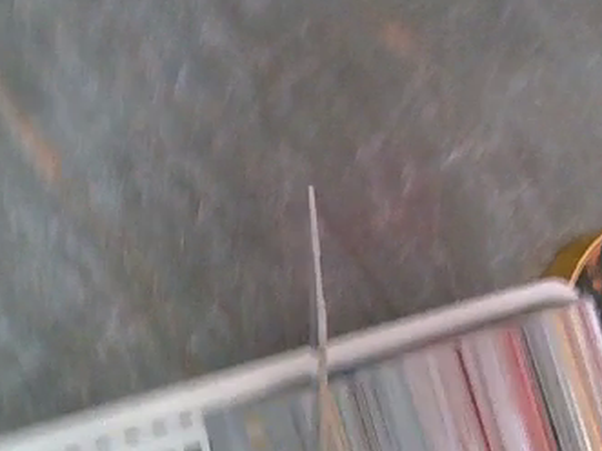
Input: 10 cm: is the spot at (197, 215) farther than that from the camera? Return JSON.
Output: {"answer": true}
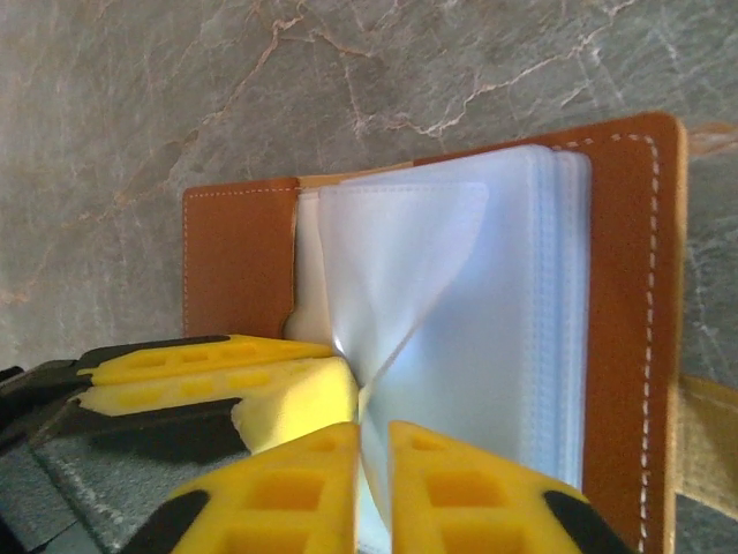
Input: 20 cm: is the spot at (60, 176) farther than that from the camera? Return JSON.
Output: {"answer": true}
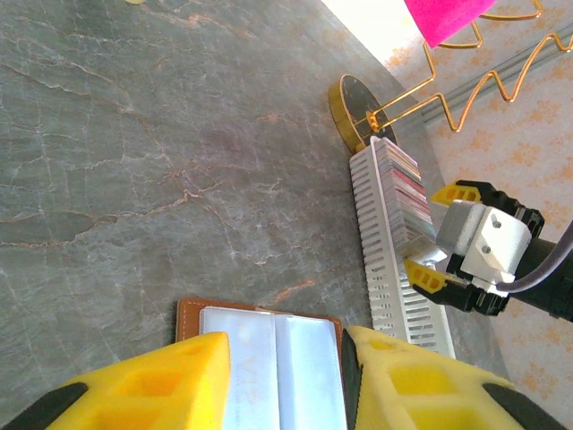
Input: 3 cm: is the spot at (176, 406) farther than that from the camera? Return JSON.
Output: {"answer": true}
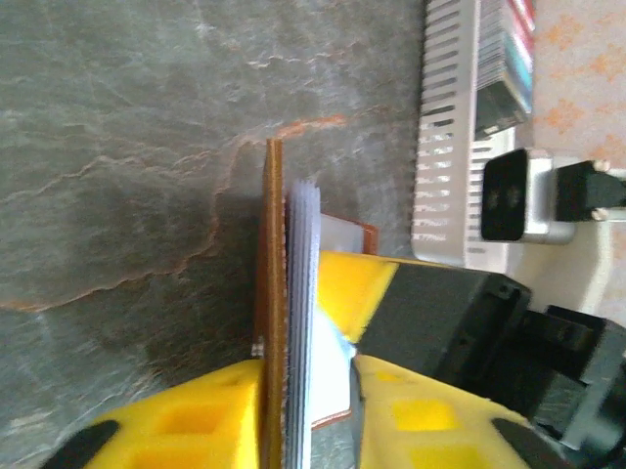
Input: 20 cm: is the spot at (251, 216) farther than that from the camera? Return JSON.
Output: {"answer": false}
